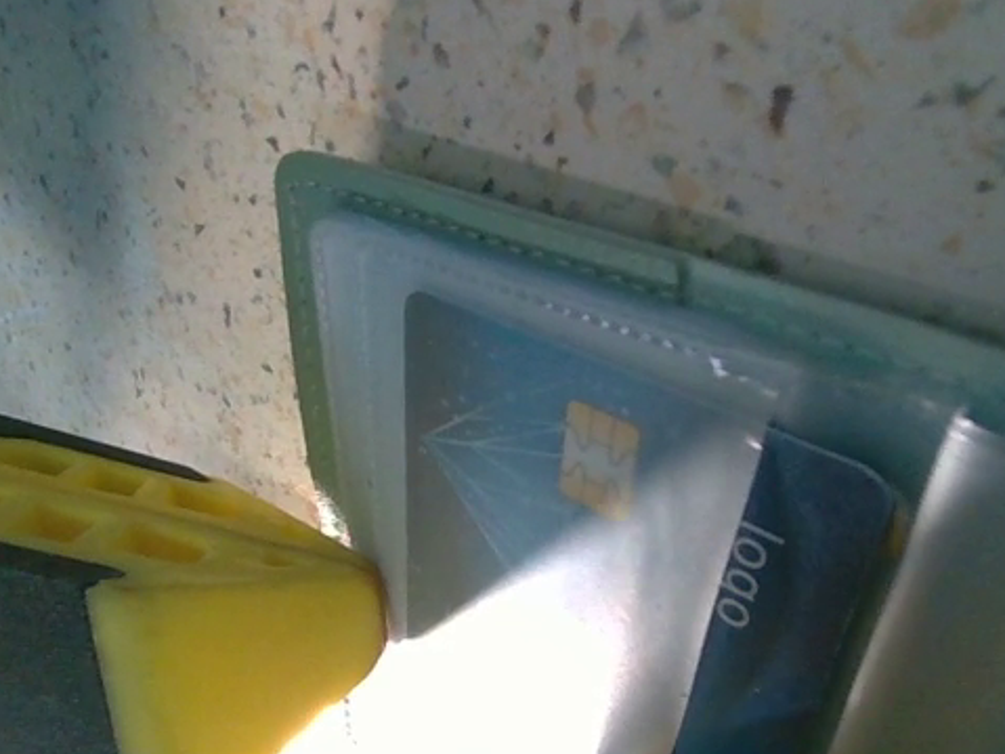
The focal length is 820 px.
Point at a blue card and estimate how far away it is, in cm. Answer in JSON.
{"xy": [779, 593], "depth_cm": 7.2}
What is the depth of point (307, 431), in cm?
12.0
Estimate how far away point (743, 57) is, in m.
0.07
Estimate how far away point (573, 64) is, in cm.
7.6
